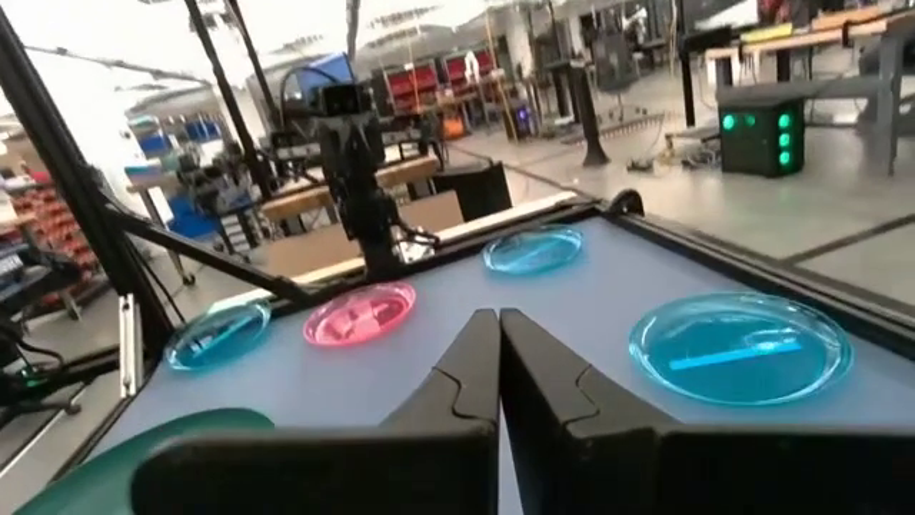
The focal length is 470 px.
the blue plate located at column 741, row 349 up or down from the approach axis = down
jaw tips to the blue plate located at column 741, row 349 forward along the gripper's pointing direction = 24 centimeters
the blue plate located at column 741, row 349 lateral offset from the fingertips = 22 centimeters to the right
